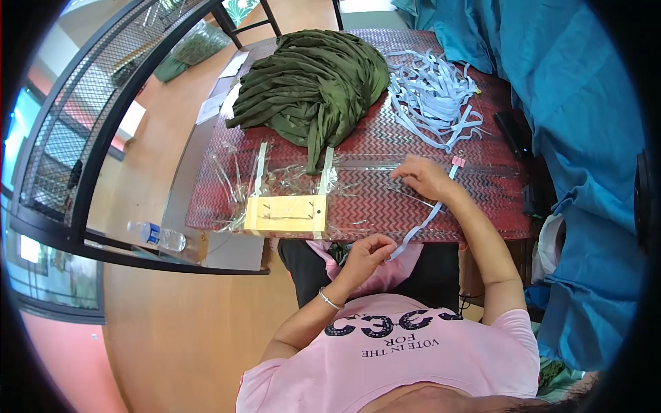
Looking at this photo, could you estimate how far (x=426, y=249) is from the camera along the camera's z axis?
0.543m

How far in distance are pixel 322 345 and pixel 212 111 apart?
3.146ft

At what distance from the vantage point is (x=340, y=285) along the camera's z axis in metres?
0.368

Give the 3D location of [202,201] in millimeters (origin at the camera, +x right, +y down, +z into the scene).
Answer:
(-384, -2, 574)

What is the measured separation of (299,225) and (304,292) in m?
0.222

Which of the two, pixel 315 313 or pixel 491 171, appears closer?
pixel 315 313

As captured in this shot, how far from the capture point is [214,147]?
0.627 meters

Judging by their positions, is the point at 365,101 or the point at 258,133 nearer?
the point at 365,101

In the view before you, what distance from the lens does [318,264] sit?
57.7 centimetres

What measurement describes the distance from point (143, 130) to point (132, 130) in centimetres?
19.3

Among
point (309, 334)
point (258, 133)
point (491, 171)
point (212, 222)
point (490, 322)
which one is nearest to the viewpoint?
point (490, 322)

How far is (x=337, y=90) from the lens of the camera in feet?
1.432

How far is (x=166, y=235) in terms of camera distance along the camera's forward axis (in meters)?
0.540

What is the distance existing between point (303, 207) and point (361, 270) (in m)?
0.191

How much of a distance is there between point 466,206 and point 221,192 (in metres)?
0.608

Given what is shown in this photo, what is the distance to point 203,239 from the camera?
581 mm

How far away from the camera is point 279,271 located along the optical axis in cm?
96.7

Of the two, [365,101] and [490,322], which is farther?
[365,101]

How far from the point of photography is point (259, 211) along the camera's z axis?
492 mm

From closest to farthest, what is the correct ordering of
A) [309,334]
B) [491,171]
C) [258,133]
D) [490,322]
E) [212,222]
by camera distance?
[490,322]
[309,334]
[491,171]
[212,222]
[258,133]

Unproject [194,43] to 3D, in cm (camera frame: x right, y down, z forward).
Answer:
(-161.0, -193.3, 165.6)

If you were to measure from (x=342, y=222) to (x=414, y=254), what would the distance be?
20.5 cm

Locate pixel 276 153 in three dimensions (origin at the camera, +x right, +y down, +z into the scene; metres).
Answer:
(-0.138, -0.133, 0.561)
